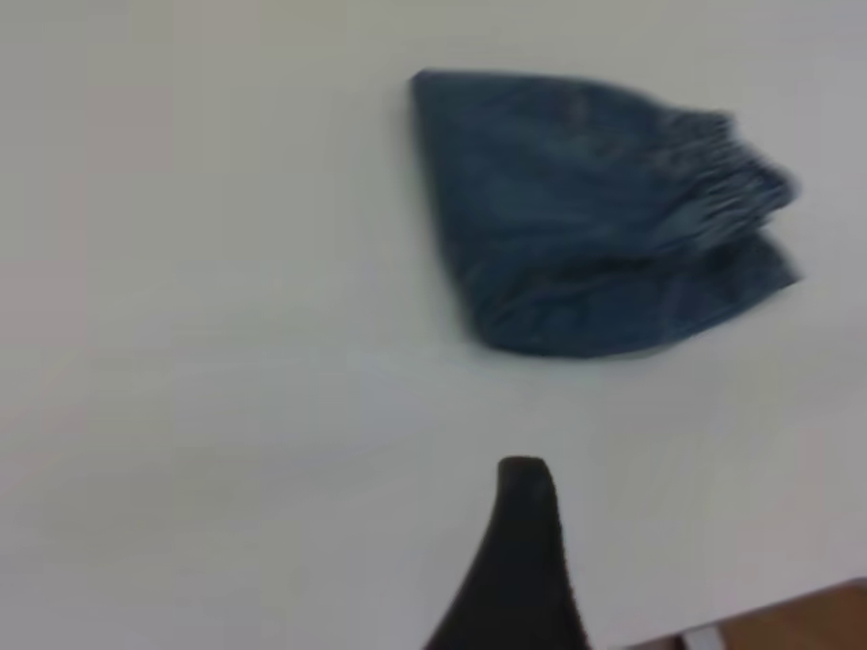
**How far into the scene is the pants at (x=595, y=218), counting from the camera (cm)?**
Roughly 59.3 centimetres.

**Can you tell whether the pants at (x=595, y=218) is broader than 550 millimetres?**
No

